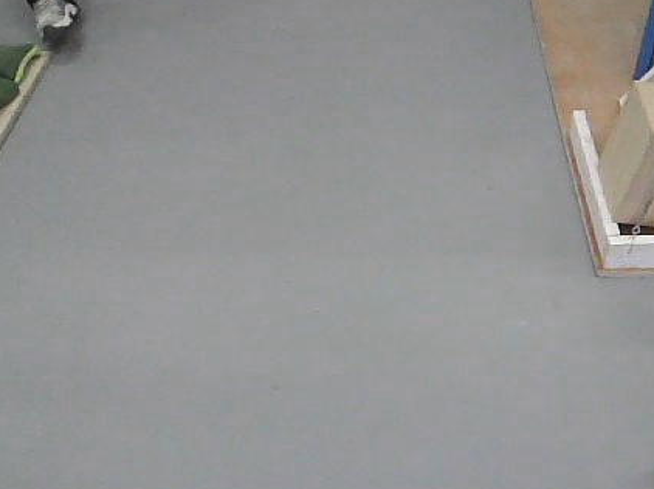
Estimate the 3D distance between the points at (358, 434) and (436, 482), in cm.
18.9
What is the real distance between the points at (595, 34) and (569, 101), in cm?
38.4
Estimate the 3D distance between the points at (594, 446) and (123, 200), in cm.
137.7
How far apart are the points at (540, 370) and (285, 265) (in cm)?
66.6
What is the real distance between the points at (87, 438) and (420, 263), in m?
0.833
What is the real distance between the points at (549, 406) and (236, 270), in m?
0.815
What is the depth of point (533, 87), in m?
2.328
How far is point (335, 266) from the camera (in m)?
1.852
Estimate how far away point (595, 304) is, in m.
1.742
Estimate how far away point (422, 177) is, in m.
2.063
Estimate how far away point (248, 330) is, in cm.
171.2
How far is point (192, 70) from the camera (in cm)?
246.2
